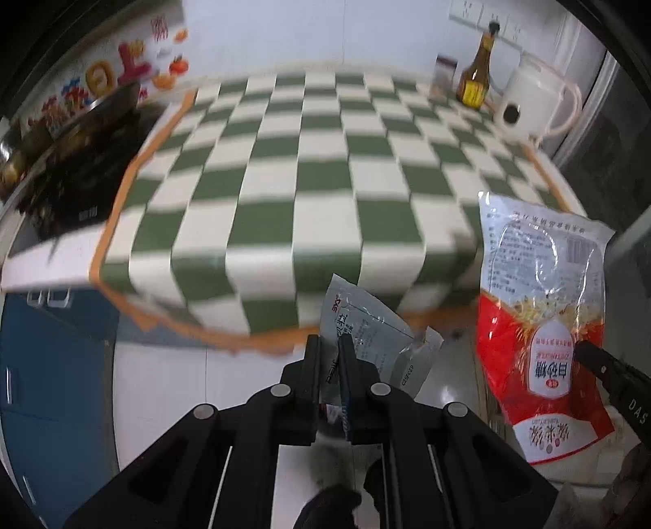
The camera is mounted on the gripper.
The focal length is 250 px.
[request] In three-dimensional space, how far apart are the checkered table at (309, 171) and the spot at (373, 95)? Report lengths in cm.
[reply] Approximately 32.5 centimeters
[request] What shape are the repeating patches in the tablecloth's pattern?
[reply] They are squares, laid out in a checkered grid.
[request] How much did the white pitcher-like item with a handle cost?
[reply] The photo gives no way to tell what it cost.
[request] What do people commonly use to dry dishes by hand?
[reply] A dish towel
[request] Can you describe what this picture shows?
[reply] A gripper in a kitchen holds a small silvery packet in front of a table with a green and white cloth, while another gripper at the right holds a red and clear food bag.
